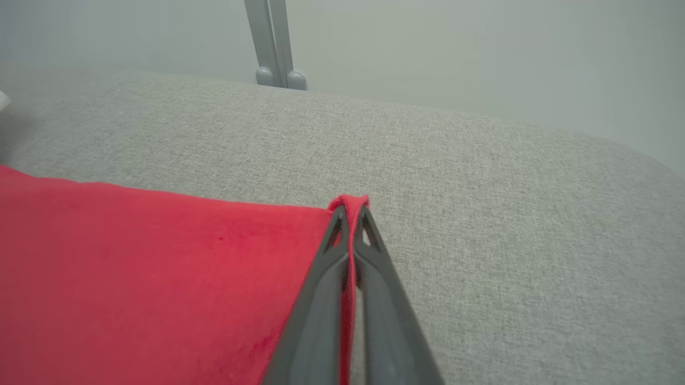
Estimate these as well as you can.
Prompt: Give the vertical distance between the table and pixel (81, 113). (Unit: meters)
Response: Roughly 0.000 meters

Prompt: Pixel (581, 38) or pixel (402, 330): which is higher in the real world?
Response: Pixel (402, 330)

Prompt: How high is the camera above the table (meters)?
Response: Roughly 0.130 meters

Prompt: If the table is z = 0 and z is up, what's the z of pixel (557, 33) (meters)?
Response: Roughly 0.025 meters

